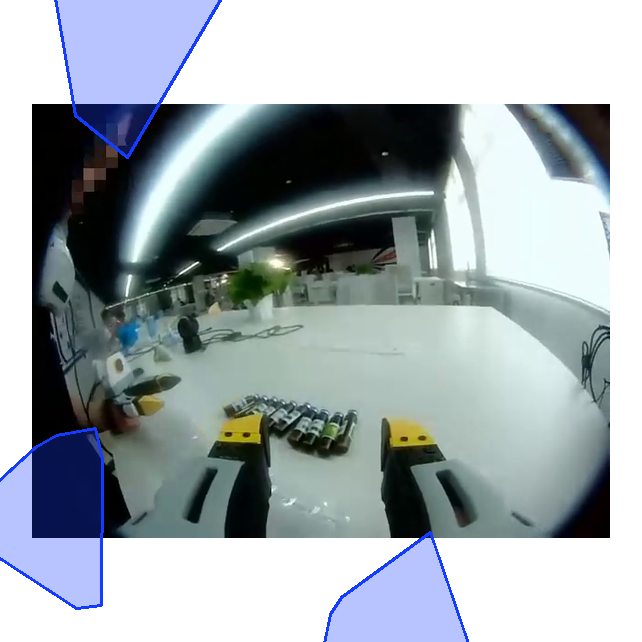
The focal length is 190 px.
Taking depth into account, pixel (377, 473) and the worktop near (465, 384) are 225 millimetres apart.
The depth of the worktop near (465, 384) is 264 millimetres.
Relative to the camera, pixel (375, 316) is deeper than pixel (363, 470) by 632 millimetres.
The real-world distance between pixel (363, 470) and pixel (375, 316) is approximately 680 millimetres.
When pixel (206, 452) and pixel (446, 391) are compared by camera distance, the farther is pixel (446, 391).
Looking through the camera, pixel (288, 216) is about 3775 millimetres away.
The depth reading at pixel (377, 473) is 154 millimetres.
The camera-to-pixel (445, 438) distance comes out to 176 millimetres.
